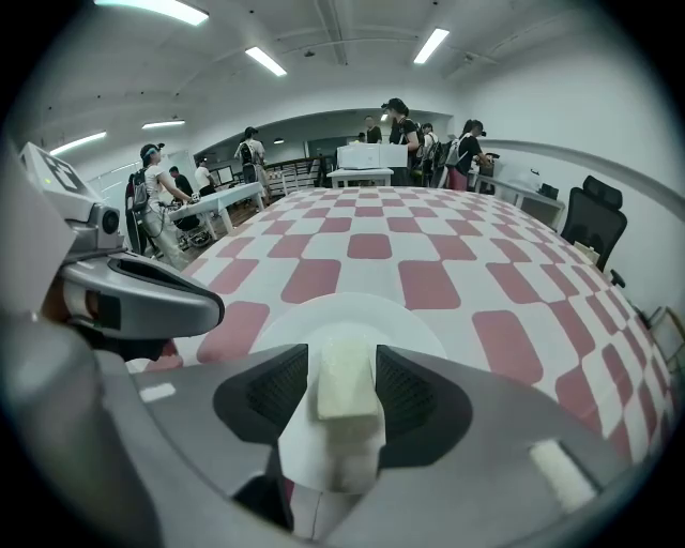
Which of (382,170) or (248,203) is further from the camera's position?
(248,203)

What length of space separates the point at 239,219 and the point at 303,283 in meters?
3.711

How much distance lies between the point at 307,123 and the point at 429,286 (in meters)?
5.335

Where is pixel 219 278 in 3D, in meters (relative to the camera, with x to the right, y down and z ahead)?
(-0.197, 0.017, 0.221)

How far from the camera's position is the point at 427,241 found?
26.1cm

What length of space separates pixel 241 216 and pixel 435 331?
412.3 cm

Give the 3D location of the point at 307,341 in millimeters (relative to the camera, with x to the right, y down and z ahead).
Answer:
(-31, 64, 131)

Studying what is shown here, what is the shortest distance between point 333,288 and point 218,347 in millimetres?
140

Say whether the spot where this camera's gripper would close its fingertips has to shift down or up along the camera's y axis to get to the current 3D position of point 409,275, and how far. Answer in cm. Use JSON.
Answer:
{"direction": "up", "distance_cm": 4.4}

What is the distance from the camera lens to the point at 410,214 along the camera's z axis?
14.47 inches

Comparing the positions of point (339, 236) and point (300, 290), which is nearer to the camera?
point (300, 290)

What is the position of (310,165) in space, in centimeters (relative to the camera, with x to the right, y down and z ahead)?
(-87.6, -275.9, 387.6)

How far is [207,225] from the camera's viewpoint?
217.9cm

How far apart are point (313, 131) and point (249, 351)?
5324 mm

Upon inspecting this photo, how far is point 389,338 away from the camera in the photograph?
12.6 cm

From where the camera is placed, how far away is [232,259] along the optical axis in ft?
0.869

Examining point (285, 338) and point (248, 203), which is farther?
point (248, 203)

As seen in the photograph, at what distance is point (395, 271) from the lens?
0.669ft

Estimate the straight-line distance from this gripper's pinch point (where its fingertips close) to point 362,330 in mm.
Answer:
39

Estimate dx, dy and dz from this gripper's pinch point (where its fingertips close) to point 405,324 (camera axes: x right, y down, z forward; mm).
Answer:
(60, -4, 24)

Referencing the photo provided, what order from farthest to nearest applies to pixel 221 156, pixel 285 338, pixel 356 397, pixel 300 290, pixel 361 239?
pixel 221 156 > pixel 361 239 > pixel 300 290 > pixel 285 338 > pixel 356 397

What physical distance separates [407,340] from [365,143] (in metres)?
1.756

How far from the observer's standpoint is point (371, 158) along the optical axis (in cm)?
143.3

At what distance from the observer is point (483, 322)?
12.8 centimetres

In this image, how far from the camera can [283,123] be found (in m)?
3.502

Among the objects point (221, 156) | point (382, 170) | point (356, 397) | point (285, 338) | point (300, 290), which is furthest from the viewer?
point (221, 156)

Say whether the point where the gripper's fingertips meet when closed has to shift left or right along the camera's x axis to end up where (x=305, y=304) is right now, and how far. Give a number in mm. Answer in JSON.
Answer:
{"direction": "left", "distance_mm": 31}
